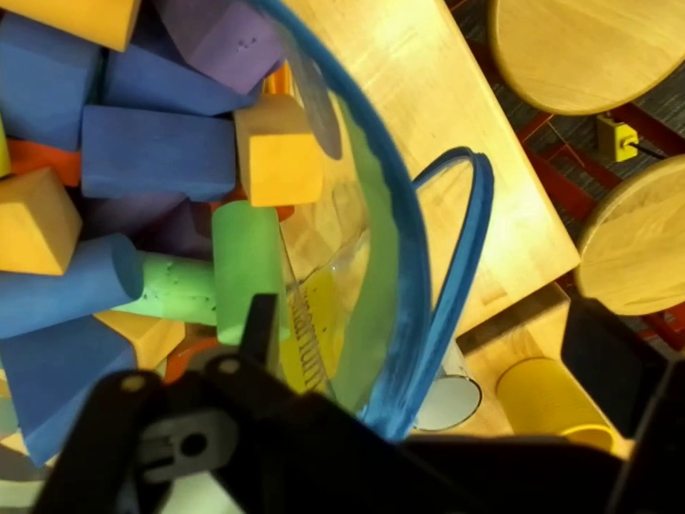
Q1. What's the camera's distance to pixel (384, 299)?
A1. In camera coordinates, pixel (384, 299) has a depth of 0.177m.

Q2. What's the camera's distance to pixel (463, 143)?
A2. In camera coordinates, pixel (463, 143) has a depth of 0.435m.

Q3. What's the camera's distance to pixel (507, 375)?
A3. In camera coordinates, pixel (507, 375) has a depth of 0.594m.

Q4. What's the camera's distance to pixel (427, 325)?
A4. In camera coordinates, pixel (427, 325) has a depth of 0.167m.

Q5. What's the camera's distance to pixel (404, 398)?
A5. In camera coordinates, pixel (404, 398) has a depth of 0.186m.

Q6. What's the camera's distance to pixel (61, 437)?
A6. In camera coordinates, pixel (61, 437) has a depth of 0.282m.

